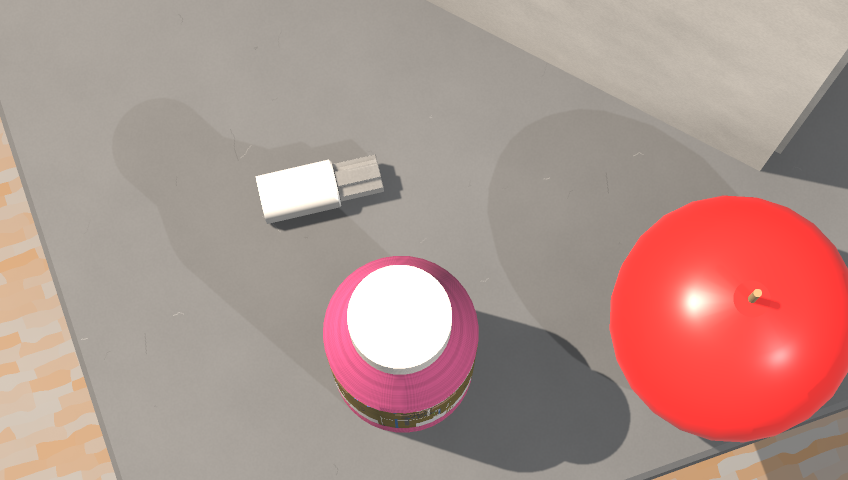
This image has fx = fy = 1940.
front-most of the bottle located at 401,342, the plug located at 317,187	The bottle.
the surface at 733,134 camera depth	63.6 cm.
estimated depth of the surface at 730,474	152.5 cm.
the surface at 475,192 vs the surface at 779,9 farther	The surface at 475,192.
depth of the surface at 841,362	59.1 cm.
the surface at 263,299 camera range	64.9 cm.
